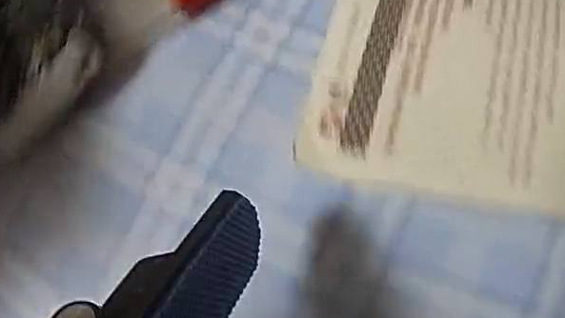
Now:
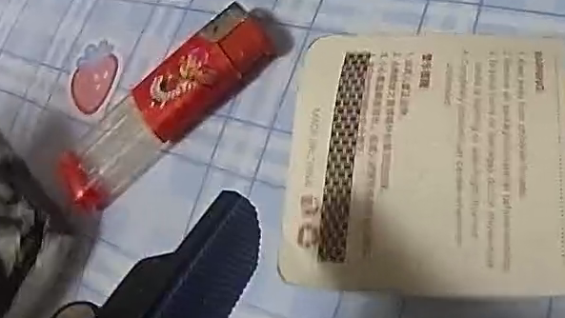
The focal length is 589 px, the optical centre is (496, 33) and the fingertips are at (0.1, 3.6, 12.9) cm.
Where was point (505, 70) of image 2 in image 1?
[543, 5]
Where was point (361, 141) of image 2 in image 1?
[399, 40]
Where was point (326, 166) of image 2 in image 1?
[360, 56]
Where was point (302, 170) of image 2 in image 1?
[335, 55]
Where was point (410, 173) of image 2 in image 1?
[444, 79]
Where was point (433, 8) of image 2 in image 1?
out of view
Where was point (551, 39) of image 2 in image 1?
out of view
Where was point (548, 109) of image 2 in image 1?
out of view
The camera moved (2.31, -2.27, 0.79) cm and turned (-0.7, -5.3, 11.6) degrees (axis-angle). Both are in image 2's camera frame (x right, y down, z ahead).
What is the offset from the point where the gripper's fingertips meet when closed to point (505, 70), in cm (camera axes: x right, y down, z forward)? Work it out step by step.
Same point in image 1: (543, 5)
Lens distortion: small
With the camera's turn undone = (543, 5) rotated by (0.7, 5.3, -11.6) degrees = (591, -17)
Parallax in y = -17 − 70 = -87 px
Pixels from centre = -17 − 33 = -50 px
Depth = (focal length × move down − pixels from centre × move ahead) ÷ parallax = (589 × (-2.27) − (-50) × 0.79) ÷ (-87) = (-1337.03 − (-39.5)) ÷ (-87) = -1297.53 ÷ (-87) = 14.9 cm
Right of the camera = (x − centre x) × depth ÷ focal length = (505 − 496) × 14.9 ÷ 589 = 0.2 cm
Down from the camera = (y − centre y) × depth ÷ focal length = (70 − 33) × 14.9 ÷ 589 = 0.9 cm
Offset = (right, down, depth) − fingertips = (0.2, 0.9, 14.9) − (0.1, 3.6, 12.9) = (0.1, -2.7, 2.0) cm
Would the fingertips close on that exact spot? no
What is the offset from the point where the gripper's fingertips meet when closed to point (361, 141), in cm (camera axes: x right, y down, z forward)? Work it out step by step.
Same point in image 1: (399, 40)
Lens distortion: small
With the camera's turn undone = (399, 40) rotated by (0.7, 5.3, -11.6) degrees = (457, 47)
Parallax in x = 457 − 361 = 96 px
Pixels from centre = 457 − 496 = -39 px
Depth = (focal length × move right − pixels from centre × move ahead) ÷ parallax = (589 × 2.31 − (-39) × 0.79) ÷ 96 = (1360.59 − (-30.81)) ÷ 96 = 1391.4 ÷ 96 = 14.5 cm
Right of the camera = (x − centre x) × depth ÷ focal length = (361 − 496) × 14.5 ÷ 589 = -3.3 cm
Down from the camera = (y − centre y) × depth ÷ focal length = (141 − 33) × 14.5 ÷ 589 = 2.7 cm
Offset = (right, down, depth) − fingertips = (-3.3, 2.7, 14.5) − (0.1, 3.6, 12.9) = (-3.4, -0.9, 1.6) cm
Would the fingertips close on that exact spot? no
